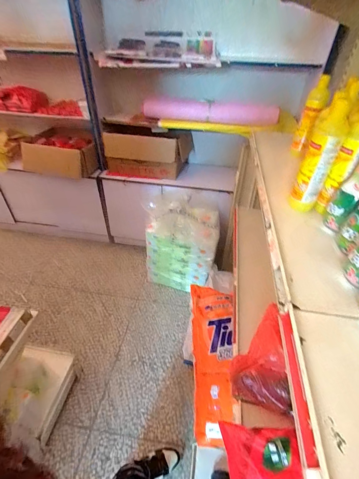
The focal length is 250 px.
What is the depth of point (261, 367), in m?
0.56
